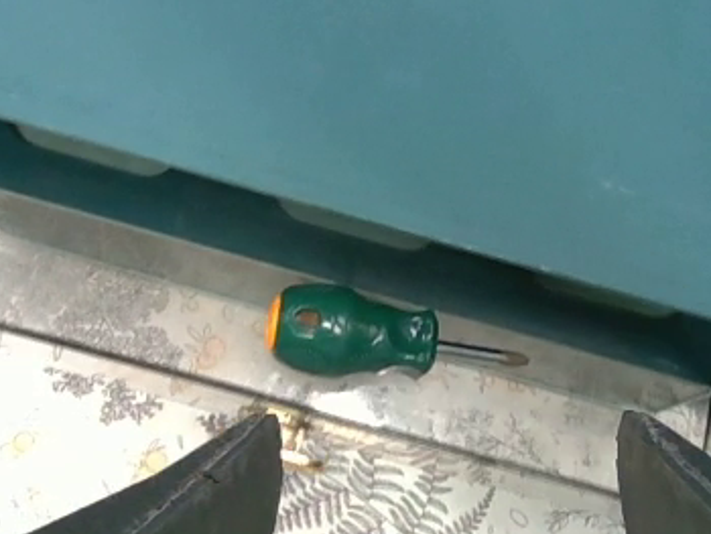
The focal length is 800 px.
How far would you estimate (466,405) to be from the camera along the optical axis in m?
0.390

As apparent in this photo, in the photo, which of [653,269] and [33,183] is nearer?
[653,269]

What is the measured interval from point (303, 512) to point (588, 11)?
25.0 centimetres

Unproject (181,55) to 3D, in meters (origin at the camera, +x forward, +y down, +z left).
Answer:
(0.267, -0.066, 0.054)

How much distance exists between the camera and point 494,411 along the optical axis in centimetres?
38.9

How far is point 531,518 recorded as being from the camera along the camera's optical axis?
0.373 meters

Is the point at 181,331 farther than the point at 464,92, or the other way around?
the point at 181,331

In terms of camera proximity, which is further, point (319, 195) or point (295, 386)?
point (295, 386)

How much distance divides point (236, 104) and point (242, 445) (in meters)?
0.158

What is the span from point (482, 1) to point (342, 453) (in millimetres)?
216

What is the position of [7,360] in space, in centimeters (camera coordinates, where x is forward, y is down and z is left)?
(39.6, 4.5, 16.3)

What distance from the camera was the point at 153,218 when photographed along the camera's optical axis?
329 mm

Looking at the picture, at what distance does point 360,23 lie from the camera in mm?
272

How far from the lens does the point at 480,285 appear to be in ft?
1.056

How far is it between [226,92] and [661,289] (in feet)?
0.495

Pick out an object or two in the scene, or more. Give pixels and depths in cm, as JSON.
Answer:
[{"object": "dark teal rectangular metal box", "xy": [415, 15], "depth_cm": 27.4}, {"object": "drawer", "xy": [618, 352], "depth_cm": 31.3}]

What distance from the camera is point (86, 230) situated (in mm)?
357

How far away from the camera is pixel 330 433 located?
0.386 m
